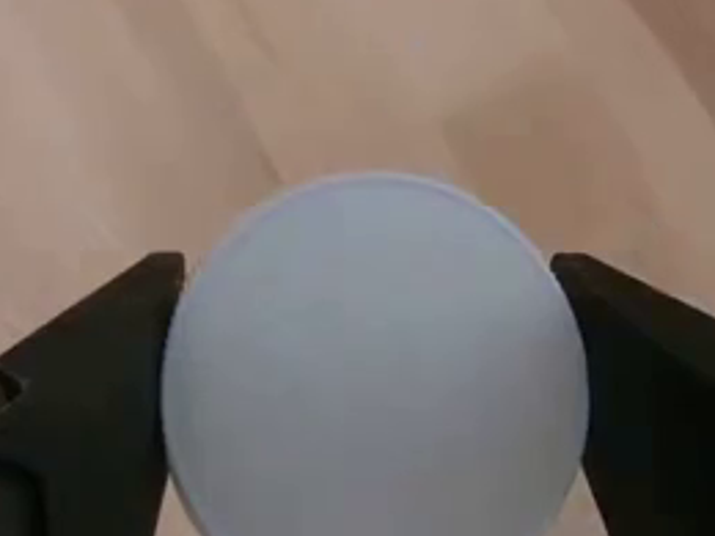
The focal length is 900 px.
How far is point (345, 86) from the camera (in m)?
0.252
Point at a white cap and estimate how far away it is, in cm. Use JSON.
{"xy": [367, 353], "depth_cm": 8.4}
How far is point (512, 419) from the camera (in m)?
0.085
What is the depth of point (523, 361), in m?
0.086
